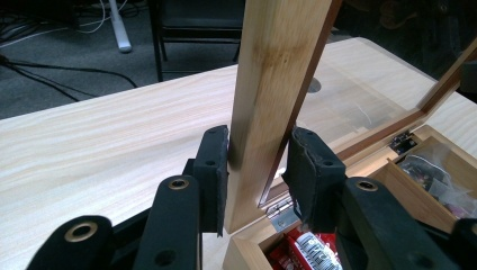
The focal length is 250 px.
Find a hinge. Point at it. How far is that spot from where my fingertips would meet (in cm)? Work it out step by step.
Where the fingertips would meet: pixel (259, 151), depth ~ 11.4 cm
Hinge: pixel (403, 143), depth ~ 22.3 cm
Ahead = object depth - fingertip depth = 22.3 - 11.4 = 10.9 cm
Right of the fingertips ~ 14.2 cm
Down from the fingertips ~ 0.0 cm
Total distance = sqrt(ahead**2 + right**2 + down**2) = sqrt(10.9**2 + 14.2**2 + 0.0**2) = 17.9 cm
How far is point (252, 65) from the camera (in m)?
0.07
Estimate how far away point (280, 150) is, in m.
0.10
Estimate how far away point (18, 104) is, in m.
1.11
